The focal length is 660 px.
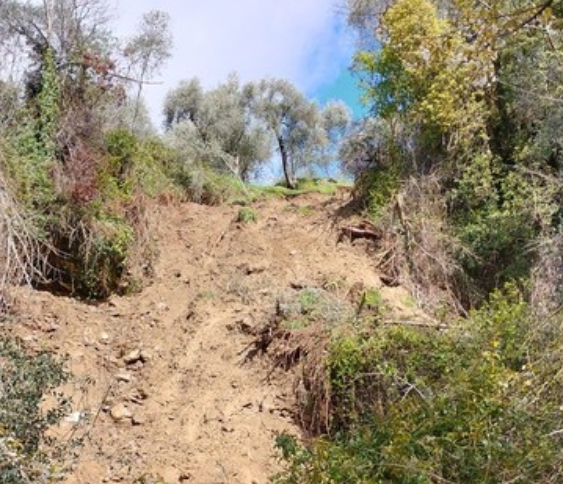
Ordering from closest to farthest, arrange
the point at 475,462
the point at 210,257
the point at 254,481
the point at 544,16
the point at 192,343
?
the point at 544,16 → the point at 475,462 → the point at 254,481 → the point at 192,343 → the point at 210,257

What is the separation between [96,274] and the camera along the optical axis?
8751mm

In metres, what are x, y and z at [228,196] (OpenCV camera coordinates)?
(-1.13, -0.97, 13.83)

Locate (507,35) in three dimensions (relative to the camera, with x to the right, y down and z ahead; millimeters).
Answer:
(929, -857, 2709)

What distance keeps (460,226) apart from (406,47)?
3.29 m

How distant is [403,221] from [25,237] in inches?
231

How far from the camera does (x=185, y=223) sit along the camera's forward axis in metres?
11.1

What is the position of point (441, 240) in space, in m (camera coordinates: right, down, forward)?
(2.45, -0.06, 10.43)

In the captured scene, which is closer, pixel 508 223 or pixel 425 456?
pixel 425 456

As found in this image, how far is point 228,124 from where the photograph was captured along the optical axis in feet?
76.8

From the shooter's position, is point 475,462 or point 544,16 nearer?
point 544,16

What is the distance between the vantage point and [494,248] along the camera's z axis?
1036 cm

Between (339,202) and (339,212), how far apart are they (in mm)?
654

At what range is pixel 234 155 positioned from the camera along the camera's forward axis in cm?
2288

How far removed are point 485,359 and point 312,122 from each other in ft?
70.4

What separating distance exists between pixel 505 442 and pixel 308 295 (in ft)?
15.1

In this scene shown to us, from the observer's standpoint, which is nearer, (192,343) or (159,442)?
(159,442)

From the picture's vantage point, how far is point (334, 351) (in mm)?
6934

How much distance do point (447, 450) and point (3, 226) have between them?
185 inches

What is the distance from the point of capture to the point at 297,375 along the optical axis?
7.24 metres

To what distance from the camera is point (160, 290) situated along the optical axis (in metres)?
9.03

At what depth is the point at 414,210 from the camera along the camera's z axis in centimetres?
1088

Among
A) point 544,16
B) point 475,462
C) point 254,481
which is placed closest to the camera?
point 544,16
